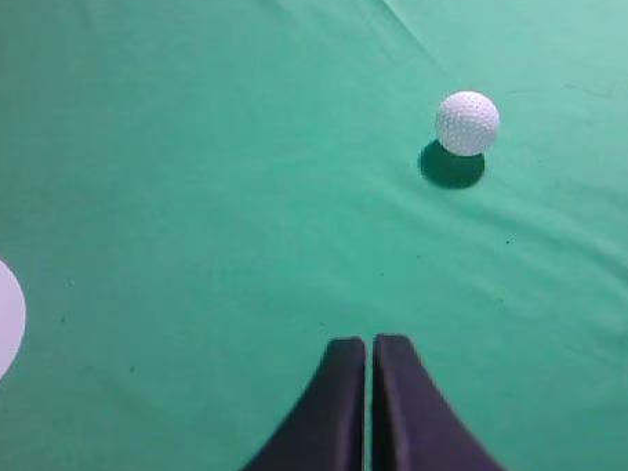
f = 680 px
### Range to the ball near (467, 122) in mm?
399 mm

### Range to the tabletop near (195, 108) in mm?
450 mm

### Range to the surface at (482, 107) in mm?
402 mm

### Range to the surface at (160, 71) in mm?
474 mm

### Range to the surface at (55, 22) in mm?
506 mm

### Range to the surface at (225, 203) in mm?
396 mm

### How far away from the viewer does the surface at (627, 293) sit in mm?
362 mm

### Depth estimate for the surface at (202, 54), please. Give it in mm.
489 mm

